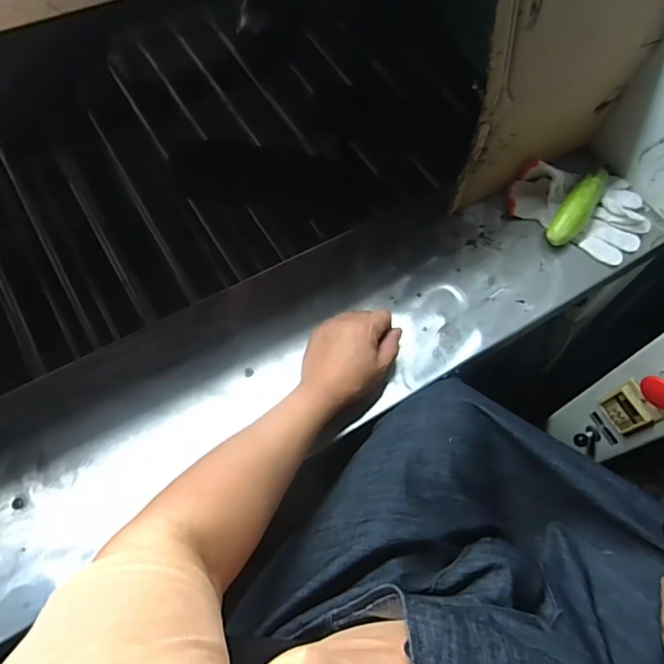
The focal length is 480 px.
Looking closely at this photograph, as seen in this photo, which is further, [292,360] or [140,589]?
[292,360]

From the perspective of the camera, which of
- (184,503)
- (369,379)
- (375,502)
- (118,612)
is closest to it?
(118,612)

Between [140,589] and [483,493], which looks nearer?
[140,589]

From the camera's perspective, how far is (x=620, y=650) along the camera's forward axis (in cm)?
39.7

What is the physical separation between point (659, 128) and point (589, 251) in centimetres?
16.9

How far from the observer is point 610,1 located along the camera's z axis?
1.548ft

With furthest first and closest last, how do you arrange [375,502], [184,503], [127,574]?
[375,502] → [184,503] → [127,574]

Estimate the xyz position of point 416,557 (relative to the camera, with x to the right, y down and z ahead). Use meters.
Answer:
(0.078, 0.205, 0.423)

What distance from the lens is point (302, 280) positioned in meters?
0.602

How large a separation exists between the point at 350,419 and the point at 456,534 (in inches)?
6.10

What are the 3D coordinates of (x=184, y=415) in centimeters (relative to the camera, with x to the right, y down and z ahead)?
(-15.8, 9.2, 53.8)

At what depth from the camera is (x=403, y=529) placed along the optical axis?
0.421 m

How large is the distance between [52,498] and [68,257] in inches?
17.77

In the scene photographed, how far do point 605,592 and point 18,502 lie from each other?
0.584m

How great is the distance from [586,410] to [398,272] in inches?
13.19

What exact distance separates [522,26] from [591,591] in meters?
0.540

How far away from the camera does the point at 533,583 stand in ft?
1.513

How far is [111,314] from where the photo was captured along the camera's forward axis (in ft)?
2.712

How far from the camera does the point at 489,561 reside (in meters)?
0.433

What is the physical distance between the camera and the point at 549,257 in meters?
0.617

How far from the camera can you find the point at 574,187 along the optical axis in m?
0.628

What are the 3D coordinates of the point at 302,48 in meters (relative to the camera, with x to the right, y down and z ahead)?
(-0.044, -0.467, 0.828)

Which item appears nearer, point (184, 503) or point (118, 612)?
point (118, 612)
